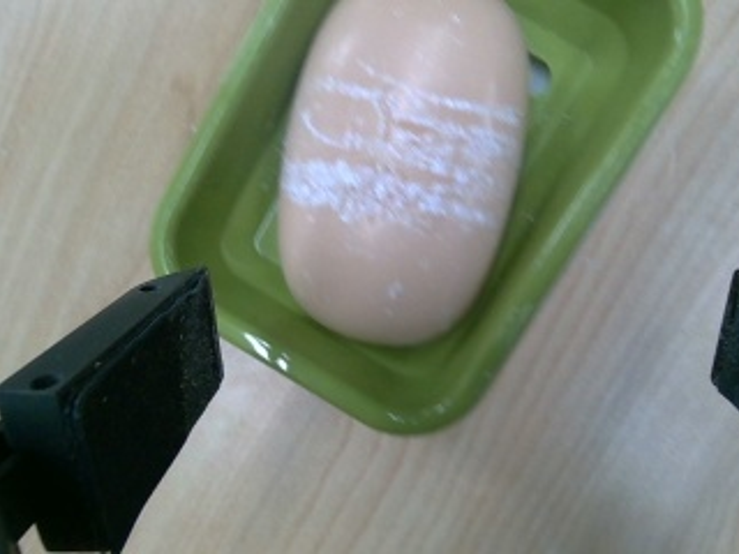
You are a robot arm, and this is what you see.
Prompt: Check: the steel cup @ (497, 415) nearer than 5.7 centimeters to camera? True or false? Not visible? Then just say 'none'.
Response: none

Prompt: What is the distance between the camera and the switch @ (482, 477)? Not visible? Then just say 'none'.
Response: none

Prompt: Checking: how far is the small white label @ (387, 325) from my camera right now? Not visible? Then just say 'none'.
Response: none

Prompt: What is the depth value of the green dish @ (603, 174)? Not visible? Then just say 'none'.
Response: Estimated at 11.0 centimeters.

